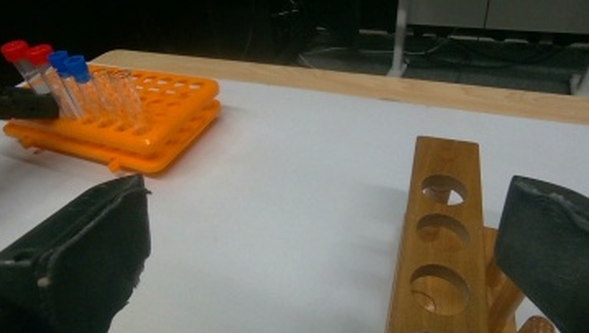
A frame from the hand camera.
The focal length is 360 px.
Q: The wooden peg rack @ (438,268) or the spot at pixel (522,5): which one is nearer the camera?
A: The wooden peg rack @ (438,268)
Q: The spot at pixel (588,89) or the spot at pixel (514,54): which one is nearer the camera?
A: The spot at pixel (588,89)
Q: The spot at pixel (87,281) or the spot at pixel (504,5): which one is nearer the camera?
A: The spot at pixel (87,281)
Q: what is distance of the spot at pixel (30,179) to the camera
A: Approximately 358 mm
Q: Quick one: depth of the spot at pixel (214,94)?
A: Approximately 380 mm
